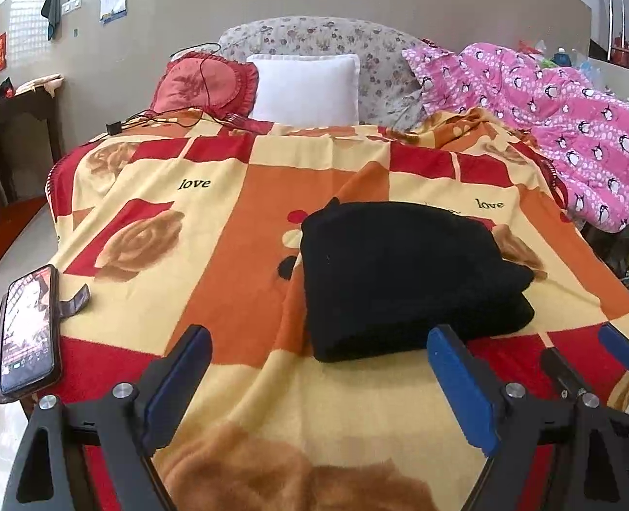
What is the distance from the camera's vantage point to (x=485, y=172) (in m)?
0.480

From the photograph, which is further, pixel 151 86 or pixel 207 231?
pixel 151 86

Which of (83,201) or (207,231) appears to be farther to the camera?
(83,201)

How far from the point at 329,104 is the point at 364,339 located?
88.7 centimetres

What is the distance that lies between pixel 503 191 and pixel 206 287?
50.4cm

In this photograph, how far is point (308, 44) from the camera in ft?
3.043

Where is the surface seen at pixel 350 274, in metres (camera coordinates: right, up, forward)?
(0.028, -0.015, 0.227)

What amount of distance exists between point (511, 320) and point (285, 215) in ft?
0.929

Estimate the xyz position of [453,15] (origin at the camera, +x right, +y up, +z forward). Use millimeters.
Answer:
(721, 1236, 1054)

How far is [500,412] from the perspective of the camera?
6.1 centimetres

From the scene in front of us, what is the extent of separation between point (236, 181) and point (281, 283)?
215 mm

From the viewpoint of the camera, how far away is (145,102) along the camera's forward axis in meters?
1.248

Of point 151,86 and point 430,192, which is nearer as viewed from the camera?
point 430,192

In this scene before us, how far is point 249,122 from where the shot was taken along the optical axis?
86.0 cm

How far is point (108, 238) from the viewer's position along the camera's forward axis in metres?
0.313

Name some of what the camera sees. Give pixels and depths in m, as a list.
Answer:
- bed blanket (218,238): 0.328 m

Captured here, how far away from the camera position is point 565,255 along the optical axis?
328 mm

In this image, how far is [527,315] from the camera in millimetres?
218
